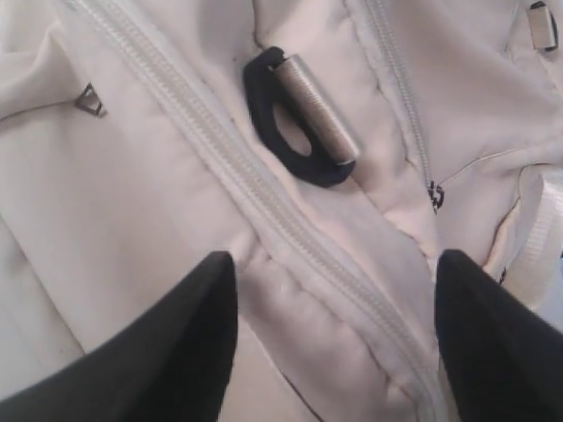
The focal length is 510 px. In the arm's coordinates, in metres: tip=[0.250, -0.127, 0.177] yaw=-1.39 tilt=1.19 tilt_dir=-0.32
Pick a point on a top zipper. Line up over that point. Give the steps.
Top zipper: pixel (184, 97)
Spot straight below the gripper: (20, 376)
Error right in the picture ~ -0.035 m (as if seen from straight overhead; perspective puts the point's pixel right of the landing spot)
Error up in the picture ~ 0.047 m
Picture right, in the arm's axes = (cos(yaw), sin(yaw)) = (cos(-1.39), sin(-1.39)) = (0.180, -0.984)
Picture up, in the arm's axes = (-sin(yaw), cos(yaw)) = (0.984, 0.180)
Move = error right * picture right + error up * picture up = -0.035 * (0.180, -0.984) + 0.047 * (0.984, 0.180) = (0.040, 0.043) m
Target = tip + move = (0.250, -0.127) + (0.040, 0.043) = (0.290, -0.084) m
Distance to move = sqrt(0.040**2 + 0.043**2) = 0.059 m
Lined up before moving (within 0.02 m)? 0.059 >= 0.02, so no
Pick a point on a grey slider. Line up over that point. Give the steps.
Grey slider: pixel (317, 107)
Spot straight below the gripper: (20, 376)
Error right in the picture ~ 0.008 m
Error up in the picture ~ 0.066 m
Picture right, in the arm's axes = (cos(yaw), sin(yaw)) = (cos(-1.39), sin(-1.39)) = (0.180, -0.984)
Picture up, in the arm's axes = (-sin(yaw), cos(yaw)) = (0.984, 0.180)
Move = error right * picture right + error up * picture up = 0.008 * (0.180, -0.984) + 0.066 * (0.984, 0.180) = (0.066, 0.004) m
Target = tip + move = (0.250, -0.127) + (0.066, 0.004) = (0.316, -0.123) m
Distance to move = sqrt(0.066**2 + 0.004**2) = 0.066 m
Lined up before moving (within 0.02 m)? 0.066 >= 0.02, so no
